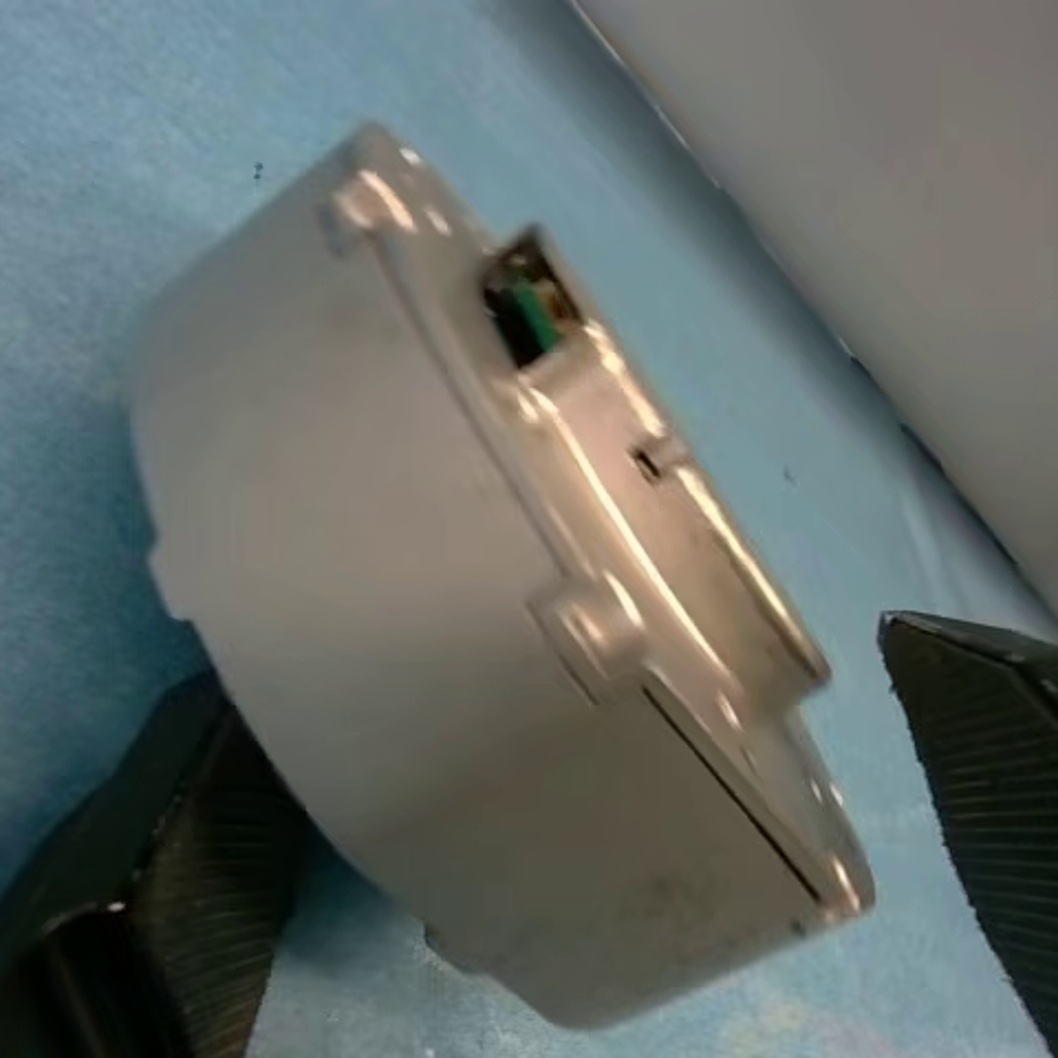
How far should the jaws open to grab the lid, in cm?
4.6 cm

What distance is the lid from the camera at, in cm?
7.9 cm

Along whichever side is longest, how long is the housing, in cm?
8.5 cm

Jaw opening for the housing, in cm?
4.6 cm

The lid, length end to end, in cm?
8.5 cm

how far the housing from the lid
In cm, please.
3.1 cm

